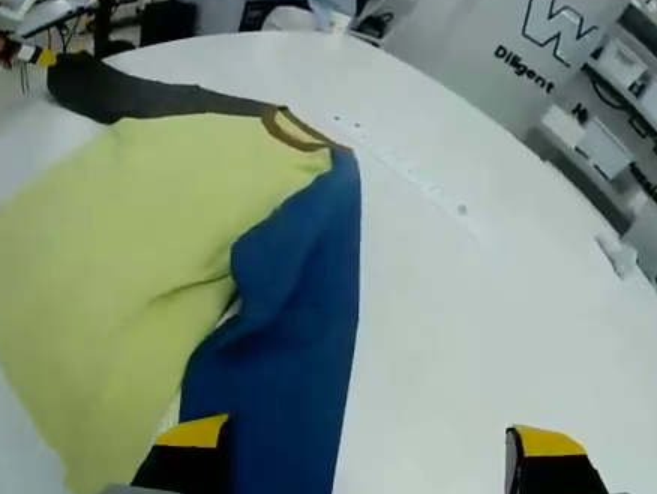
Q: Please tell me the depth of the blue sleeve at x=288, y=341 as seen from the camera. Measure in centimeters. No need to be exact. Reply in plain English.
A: Seen from the camera, the blue sleeve at x=288, y=341 lies at a depth of 22 cm.
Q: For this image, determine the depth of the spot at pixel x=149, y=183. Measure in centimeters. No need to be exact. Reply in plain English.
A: The distance from the camera to the spot at pixel x=149, y=183 is 27 cm.
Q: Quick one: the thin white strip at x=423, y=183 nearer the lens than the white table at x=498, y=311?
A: No
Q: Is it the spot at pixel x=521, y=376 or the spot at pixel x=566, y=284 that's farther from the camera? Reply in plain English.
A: Comparing the spot at pixel x=566, y=284 and the spot at pixel x=521, y=376, the more distant object is the spot at pixel x=566, y=284.
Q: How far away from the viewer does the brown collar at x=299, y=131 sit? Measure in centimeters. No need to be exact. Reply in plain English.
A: The brown collar at x=299, y=131 is at a depth of 39 cm.
